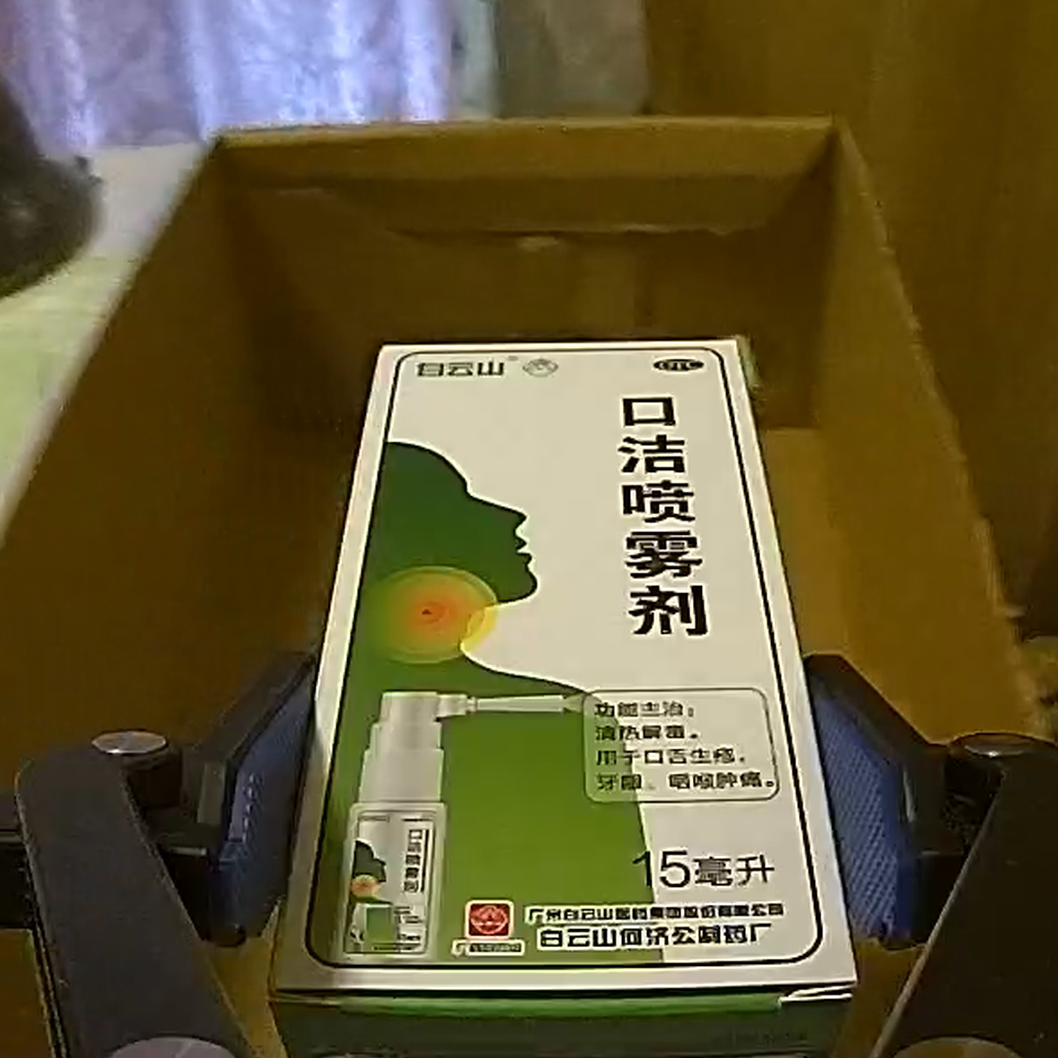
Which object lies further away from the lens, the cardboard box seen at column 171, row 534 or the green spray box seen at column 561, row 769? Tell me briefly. Probably the cardboard box.
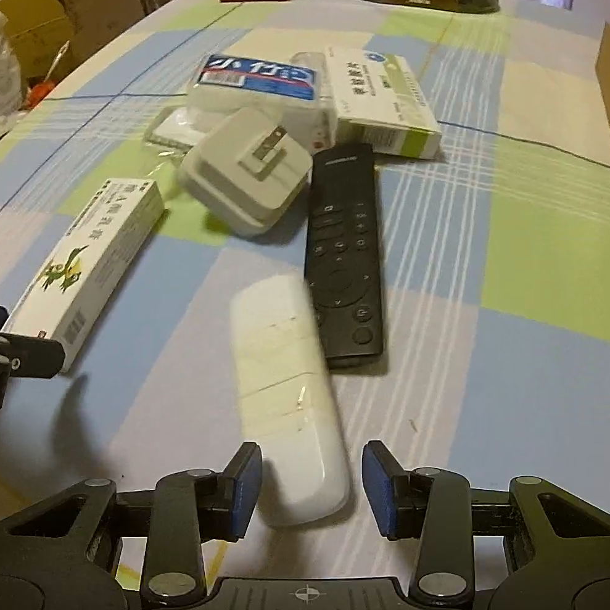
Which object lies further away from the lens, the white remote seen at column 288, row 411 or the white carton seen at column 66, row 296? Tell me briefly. Probably the white carton.
